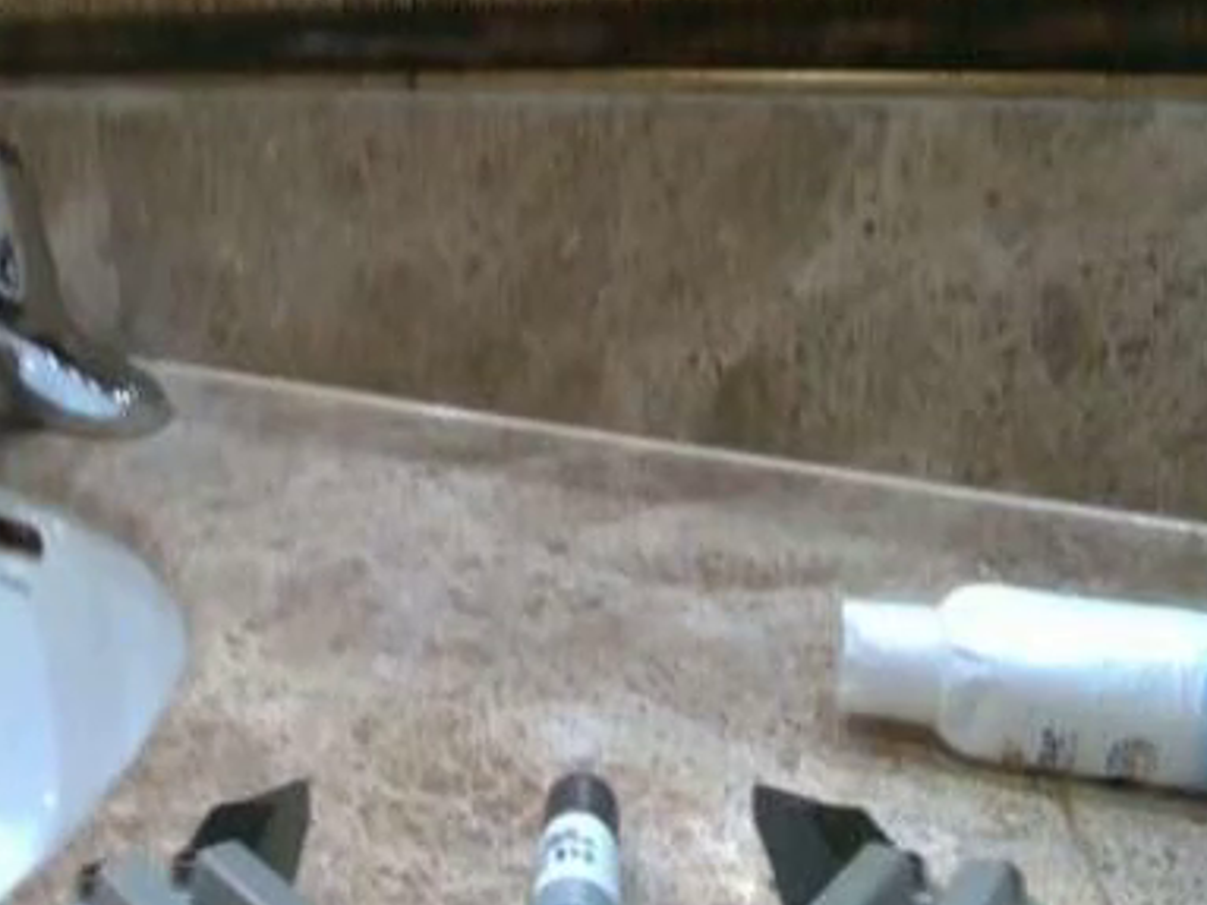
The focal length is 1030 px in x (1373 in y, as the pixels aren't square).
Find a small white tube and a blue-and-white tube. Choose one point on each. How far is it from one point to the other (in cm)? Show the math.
Small white tube: at (575, 852), depth ≈ 25.5 cm
Blue-and-white tube: at (1123, 692), depth ≈ 28.0 cm
Difference across the image ≈ 15.5 cm
Depth difference = 28.0 − 25.5 = 2.5 cm
Distance = √(difference across the image² + depth difference²) = √(15.5² + 2.5²) = 15.7 cm
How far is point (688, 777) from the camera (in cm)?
31.0
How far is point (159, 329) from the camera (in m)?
0.621
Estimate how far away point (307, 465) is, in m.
0.505
